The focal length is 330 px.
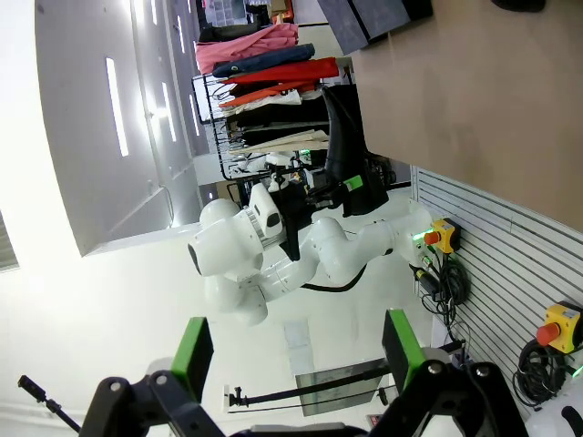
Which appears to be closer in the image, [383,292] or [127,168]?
[383,292]

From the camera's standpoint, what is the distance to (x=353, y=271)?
1.003 meters

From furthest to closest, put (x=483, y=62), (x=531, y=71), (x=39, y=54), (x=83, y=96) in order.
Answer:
1. (x=83, y=96)
2. (x=39, y=54)
3. (x=483, y=62)
4. (x=531, y=71)

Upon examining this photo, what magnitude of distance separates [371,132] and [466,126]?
1.761ft

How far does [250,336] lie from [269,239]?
1.727m

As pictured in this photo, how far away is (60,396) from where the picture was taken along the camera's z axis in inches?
72.19

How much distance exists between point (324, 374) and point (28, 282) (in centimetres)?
192.1

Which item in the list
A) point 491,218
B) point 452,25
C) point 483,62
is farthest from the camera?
point 491,218

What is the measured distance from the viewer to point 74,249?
1.661 m

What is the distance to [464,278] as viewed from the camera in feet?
2.933

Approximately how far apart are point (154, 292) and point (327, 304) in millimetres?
1113

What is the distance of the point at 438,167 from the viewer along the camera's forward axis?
0.706 m

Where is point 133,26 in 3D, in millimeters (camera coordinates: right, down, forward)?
(-2005, -2497, 3336)

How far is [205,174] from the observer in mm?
6297

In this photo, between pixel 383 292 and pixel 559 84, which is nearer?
pixel 559 84

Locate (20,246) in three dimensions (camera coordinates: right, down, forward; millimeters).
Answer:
(-1744, 149, 1612)

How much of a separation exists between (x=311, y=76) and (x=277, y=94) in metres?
0.247

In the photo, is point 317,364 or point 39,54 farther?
point 317,364

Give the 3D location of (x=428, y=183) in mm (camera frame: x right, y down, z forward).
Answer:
(457, -132, 1029)

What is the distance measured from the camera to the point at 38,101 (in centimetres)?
146.8

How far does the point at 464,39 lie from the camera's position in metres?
0.475

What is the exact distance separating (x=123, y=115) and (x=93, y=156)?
934 millimetres

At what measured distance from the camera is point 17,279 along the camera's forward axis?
162.1cm
